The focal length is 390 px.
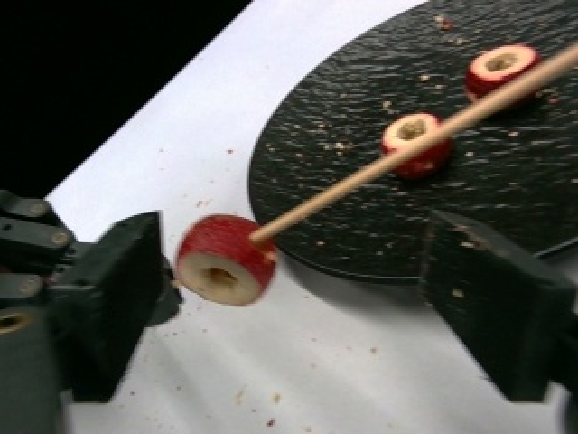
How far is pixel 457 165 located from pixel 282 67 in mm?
238

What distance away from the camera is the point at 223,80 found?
433 mm

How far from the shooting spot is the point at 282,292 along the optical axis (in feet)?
0.652

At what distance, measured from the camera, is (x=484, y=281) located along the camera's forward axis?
3.11 inches

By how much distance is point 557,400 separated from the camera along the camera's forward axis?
4.53 inches

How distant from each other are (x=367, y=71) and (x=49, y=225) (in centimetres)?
20.9

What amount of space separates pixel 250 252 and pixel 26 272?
0.106 meters

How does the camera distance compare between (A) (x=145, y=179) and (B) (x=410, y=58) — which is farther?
(A) (x=145, y=179)

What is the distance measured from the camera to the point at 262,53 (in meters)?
0.421

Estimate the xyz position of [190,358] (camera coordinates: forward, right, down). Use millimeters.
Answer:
(200, -51, 73)

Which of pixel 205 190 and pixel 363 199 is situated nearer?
pixel 363 199

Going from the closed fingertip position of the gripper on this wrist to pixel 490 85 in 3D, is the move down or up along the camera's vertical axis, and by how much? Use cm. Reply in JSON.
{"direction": "up", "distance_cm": 6.5}

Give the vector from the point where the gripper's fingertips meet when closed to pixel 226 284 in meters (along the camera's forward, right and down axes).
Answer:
(0.005, -0.020, 0.014)

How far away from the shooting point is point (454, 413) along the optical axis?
131 mm

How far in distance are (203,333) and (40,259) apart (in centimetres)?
9.2

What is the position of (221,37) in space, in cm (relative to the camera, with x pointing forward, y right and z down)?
(54.2, -9.5, -25.2)

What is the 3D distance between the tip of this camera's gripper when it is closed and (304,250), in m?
0.067

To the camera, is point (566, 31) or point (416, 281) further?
point (566, 31)

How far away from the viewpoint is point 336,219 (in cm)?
19.1

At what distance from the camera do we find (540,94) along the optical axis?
0.603ft

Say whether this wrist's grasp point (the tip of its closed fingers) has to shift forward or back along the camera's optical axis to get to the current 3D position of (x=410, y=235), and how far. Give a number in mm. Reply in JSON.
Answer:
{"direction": "forward", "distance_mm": 50}

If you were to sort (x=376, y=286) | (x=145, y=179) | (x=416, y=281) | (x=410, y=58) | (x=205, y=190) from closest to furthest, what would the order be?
1. (x=416, y=281)
2. (x=376, y=286)
3. (x=410, y=58)
4. (x=205, y=190)
5. (x=145, y=179)

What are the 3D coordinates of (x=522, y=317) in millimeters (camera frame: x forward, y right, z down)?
(71, 40, 17)

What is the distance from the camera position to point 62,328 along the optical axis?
0.062 metres

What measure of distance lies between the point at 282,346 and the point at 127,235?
11.8cm

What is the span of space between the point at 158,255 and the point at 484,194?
0.436 ft

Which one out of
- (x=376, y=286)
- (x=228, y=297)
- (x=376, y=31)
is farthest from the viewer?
(x=376, y=31)
